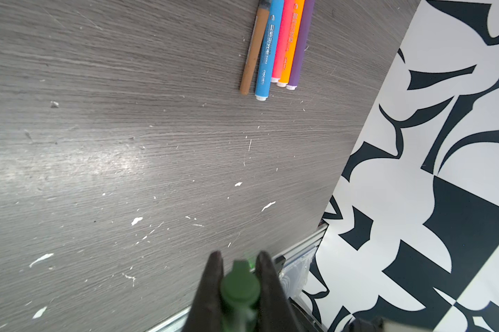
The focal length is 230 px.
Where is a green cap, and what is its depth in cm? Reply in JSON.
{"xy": [239, 287], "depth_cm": 7.6}
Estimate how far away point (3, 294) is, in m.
0.183
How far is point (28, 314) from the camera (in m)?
0.204
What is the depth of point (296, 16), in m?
0.244
